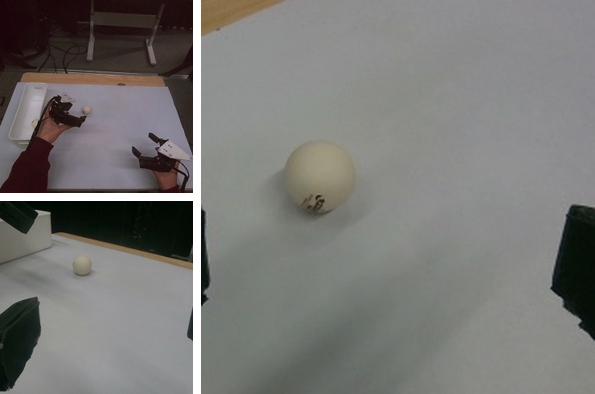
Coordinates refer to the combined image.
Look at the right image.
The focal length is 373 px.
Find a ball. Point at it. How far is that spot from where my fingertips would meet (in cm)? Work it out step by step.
Where the fingertips would meet: pixel (378, 230), depth ≈ 11.4 cm
Ball: pixel (320, 177), depth ≈ 19.6 cm
Ahead = object depth - fingertip depth = 19.6 - 11.4 = 8.2 cm
Right of the fingertips ≈ -2.4 cm
Down from the fingertips ≈ -2.3 cm
Straight-line distance = sqrt(ahead^2 + right^2 + down^2) = sqrt(8.2^2 + (-2.4)^2 + (-2.3)^2) = 8.8 cm
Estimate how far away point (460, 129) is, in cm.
26.1
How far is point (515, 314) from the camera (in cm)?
19.9
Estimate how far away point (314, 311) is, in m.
0.194
